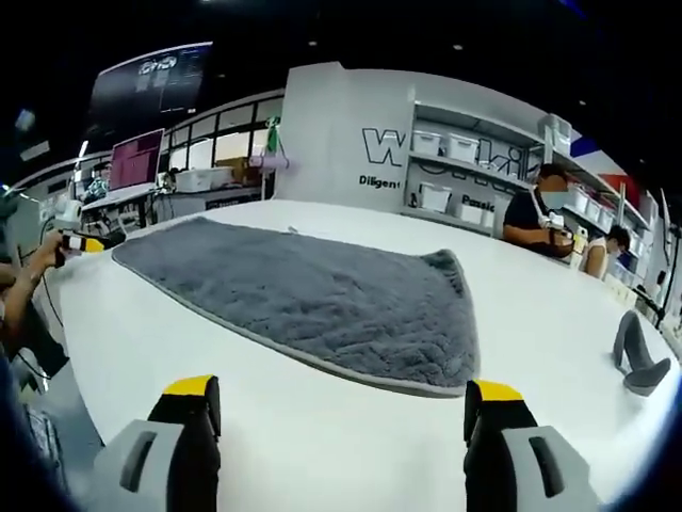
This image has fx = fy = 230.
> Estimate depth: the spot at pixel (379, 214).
about 97.7 cm
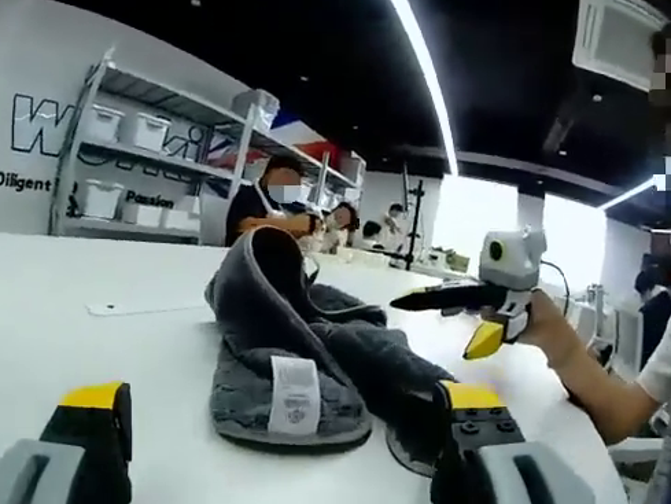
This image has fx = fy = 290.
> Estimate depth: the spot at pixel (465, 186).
about 594.1 cm
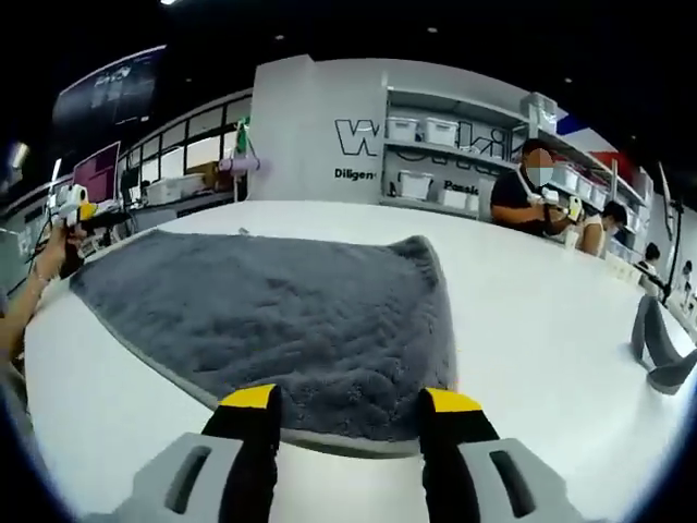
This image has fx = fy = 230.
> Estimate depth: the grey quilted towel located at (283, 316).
about 19.5 cm
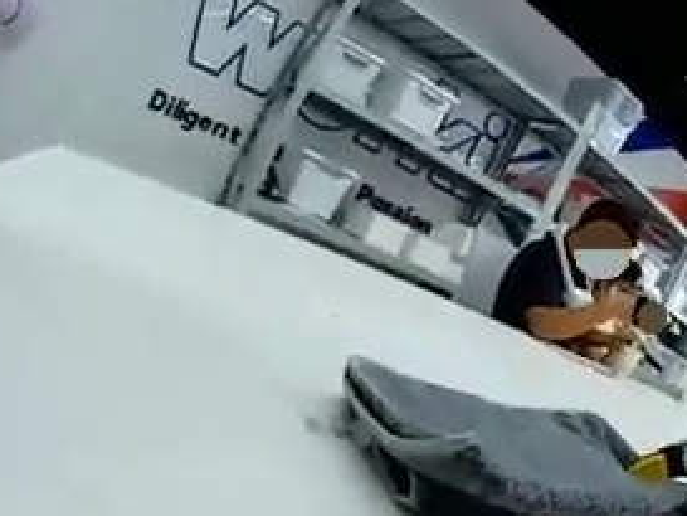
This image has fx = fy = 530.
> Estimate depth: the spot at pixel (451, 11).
about 303.3 cm
